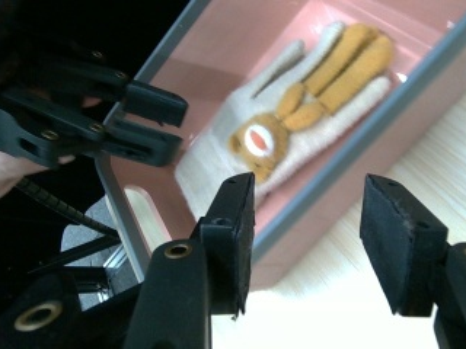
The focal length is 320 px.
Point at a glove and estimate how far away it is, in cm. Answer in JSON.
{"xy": [283, 117], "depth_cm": 23.1}
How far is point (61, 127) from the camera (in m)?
0.163
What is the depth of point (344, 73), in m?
0.233
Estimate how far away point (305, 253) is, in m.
0.243
